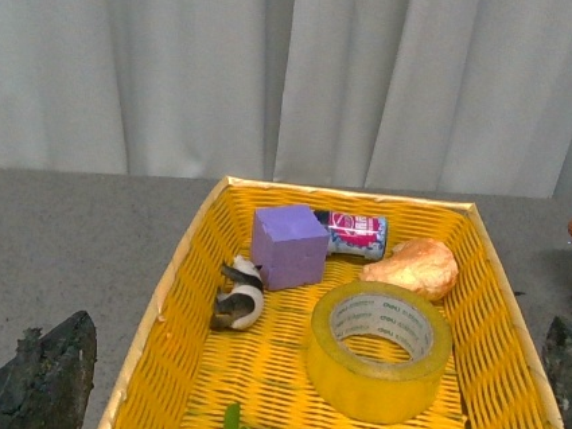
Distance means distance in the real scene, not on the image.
<question>What is the Euclidean distance between the spot at pixel (160, 131) and the spot at pixel (195, 14)? Round it.</question>
<answer>About 16 centimeters</answer>
<question>At what distance from the camera does the spot at pixel (413, 127) appear? Round it.</question>
<answer>About 69 centimeters</answer>
<question>What is the depth value of the spot at pixel (37, 238)? Round it.</question>
<answer>About 59 centimeters</answer>
